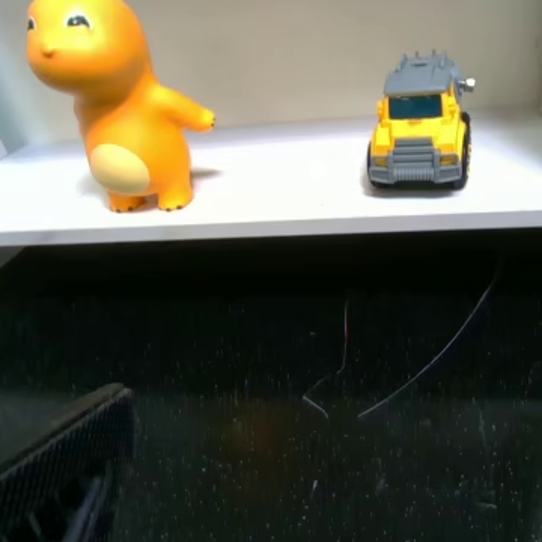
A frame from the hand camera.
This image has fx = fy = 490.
<question>From this photo, how wide is the yellow truck @ (420, 122)? No need to be exact.</question>
<answer>about 57 mm</answer>
<question>What is the length of the yellow truck @ (420, 122) at its widest or tallest, whichever is longer? No need to be exact.</question>
<answer>about 82 mm</answer>
